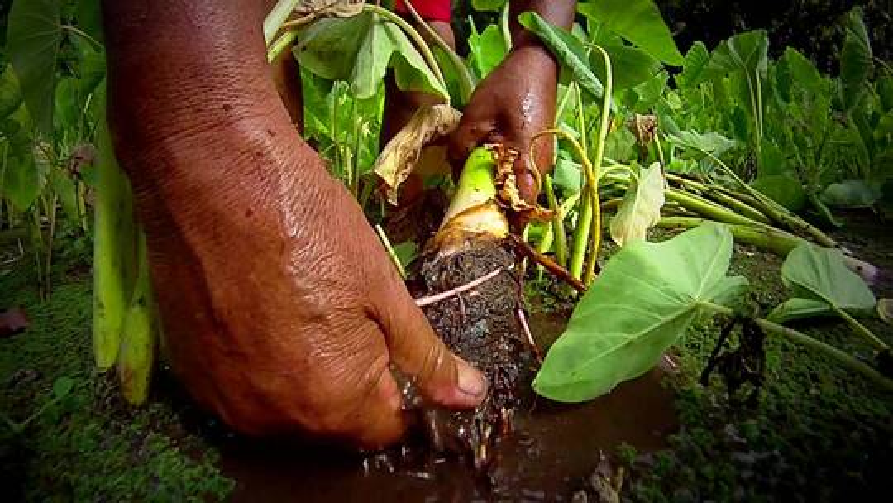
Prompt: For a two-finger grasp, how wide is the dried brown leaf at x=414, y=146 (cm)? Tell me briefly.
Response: Around 4.9 centimeters, I'd say.

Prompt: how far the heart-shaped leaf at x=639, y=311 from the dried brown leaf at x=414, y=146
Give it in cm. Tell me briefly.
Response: Looks like 31.4 centimeters.

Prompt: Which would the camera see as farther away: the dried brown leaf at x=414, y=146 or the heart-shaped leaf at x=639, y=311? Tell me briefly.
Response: Looks like the dried brown leaf.

